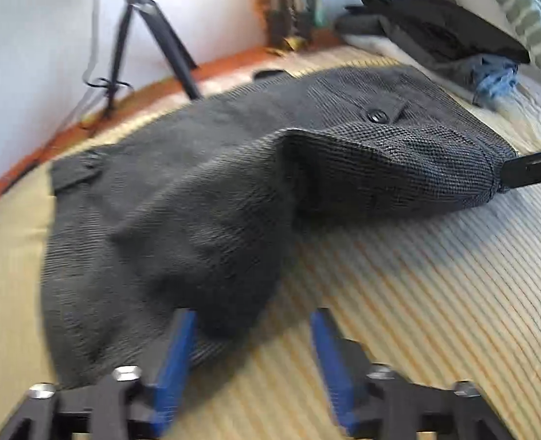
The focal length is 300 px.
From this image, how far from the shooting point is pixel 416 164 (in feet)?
0.478

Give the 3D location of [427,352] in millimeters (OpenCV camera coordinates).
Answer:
(93, 75, 146)

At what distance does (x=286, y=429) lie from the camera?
0.128 meters

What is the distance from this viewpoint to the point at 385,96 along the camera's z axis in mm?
260

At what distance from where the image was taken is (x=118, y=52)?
29.4 cm

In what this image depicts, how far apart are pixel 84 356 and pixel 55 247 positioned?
10.9 centimetres

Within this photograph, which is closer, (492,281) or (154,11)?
(492,281)

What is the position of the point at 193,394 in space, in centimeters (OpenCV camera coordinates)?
(-4.2, 9.7, 14.2)

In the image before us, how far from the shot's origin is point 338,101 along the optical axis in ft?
0.884

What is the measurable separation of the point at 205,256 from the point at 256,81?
20.7cm

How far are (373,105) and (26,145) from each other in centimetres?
46.5

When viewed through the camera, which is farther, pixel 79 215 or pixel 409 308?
pixel 79 215

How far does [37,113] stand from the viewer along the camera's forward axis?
12.39 inches

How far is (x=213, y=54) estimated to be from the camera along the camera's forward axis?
0.421 meters

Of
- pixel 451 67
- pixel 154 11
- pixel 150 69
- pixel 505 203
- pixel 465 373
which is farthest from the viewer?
pixel 150 69

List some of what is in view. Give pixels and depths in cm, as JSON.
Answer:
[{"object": "button", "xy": [377, 114], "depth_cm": 24.6}, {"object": "bed", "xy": [430, 304], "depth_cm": 16.5}, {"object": "tripod", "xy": [167, 40], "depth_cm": 27.3}, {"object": "grey corduroy pants", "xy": [210, 186], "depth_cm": 16.1}]

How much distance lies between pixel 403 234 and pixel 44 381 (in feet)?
0.911

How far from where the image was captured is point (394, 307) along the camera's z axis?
0.166m
